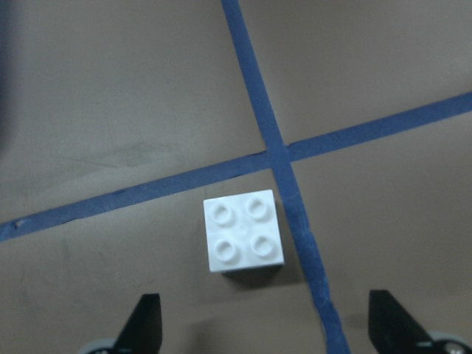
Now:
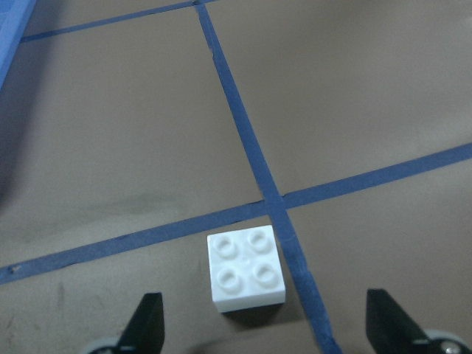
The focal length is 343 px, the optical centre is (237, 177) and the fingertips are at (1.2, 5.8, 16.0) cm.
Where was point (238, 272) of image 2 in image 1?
[235, 241]
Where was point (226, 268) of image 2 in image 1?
[222, 239]
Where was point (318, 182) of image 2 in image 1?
[327, 130]
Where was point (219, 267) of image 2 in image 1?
[215, 236]
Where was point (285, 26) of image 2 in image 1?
out of view
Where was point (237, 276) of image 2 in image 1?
[234, 245]
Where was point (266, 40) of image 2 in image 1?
out of view
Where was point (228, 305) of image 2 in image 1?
[227, 271]
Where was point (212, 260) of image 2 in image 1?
[208, 227]
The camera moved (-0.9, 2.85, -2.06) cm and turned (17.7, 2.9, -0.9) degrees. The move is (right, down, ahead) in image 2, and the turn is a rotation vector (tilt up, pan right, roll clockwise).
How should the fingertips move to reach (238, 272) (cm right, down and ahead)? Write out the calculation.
Same point in image 1: (235, 241)
Lens distortion: small
With the camera's turn undone = (235, 241) rotated by (-17.7, -2.9, 0.9) degrees = (214, 362)
Parallax in y = 362 - 272 = 90 px
Pixels from centre = 362 - 177 = 185 px
Depth = (focal length * move down - pixels from centre * move ahead) / parallax = (343 * 2.85 - 185 * (-2.06)) / 90 = (977.55 - (-381.1)) / 90 = 1358.65 / 90 = 15.1 cm
Right of the camera = (x - centre x) * depth / focal length = (238 - 237) * 15.1 / 343 = 0.0 cm
Down from the camera = (y - centre y) * depth / focal length = (272 - 177) * 15.1 / 343 = 4.2 cm
From the fingertips = (right, down, depth) - fingertips = (0.0, 4.2, 15.1) - (1.2, 5.8, 16.0) = (-1.2, -1.6, -0.9) cm
Between the fingers? maybe
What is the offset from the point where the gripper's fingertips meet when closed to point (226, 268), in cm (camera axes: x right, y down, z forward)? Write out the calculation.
Same point in image 1: (222, 239)
Lens distortion: small
With the camera's turn undone = (222, 239) rotated by (-17.7, -2.9, 0.9) degrees = (200, 359)
Parallax in y = 359 - 268 = 91 px
Pixels from centre = 359 - 177 = 182 px
Depth = (focal length * move down - pixels from centre * move ahead) / parallax = (343 * 2.85 - 182 * (-2.06)) / 91 = (977.55 - (-374.92)) / 91 = 1352.47 / 91 = 14.9 cm
Right of the camera = (x - centre x) * depth / focal length = (226 - 237) * 14.9 / 343 = -0.5 cm
Down from the camera = (y - centre y) * depth / focal length = (268 - 177) * 14.9 / 343 = 4.0 cm
From the fingertips = (right, down, depth) - fingertips = (-0.5, 4.0, 14.9) - (1.2, 5.8, 16.0) = (-1.7, -1.8, -1.1) cm
Between the fingers? no
